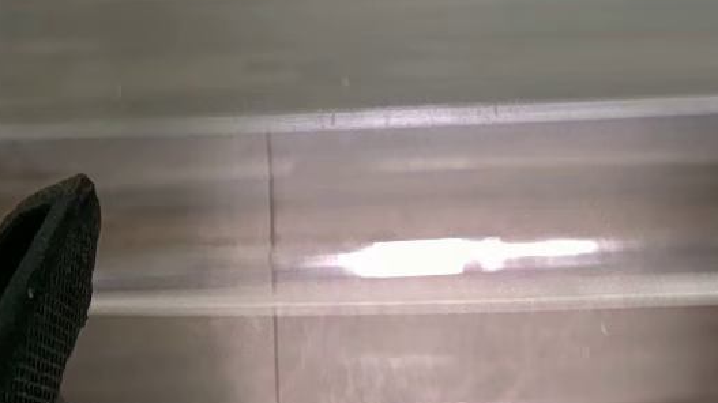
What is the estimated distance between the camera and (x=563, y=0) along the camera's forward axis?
31.4cm

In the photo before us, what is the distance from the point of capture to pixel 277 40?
12.39 inches

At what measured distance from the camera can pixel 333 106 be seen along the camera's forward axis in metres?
0.315

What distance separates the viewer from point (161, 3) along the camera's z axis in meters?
0.312

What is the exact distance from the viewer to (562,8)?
0.314m

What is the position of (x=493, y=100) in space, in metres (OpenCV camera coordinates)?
(0.046, -0.036, 0.314)

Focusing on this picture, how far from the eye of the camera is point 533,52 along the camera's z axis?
1.033ft

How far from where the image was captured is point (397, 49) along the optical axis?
315 millimetres

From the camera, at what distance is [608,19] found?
0.314m

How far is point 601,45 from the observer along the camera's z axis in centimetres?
31.5
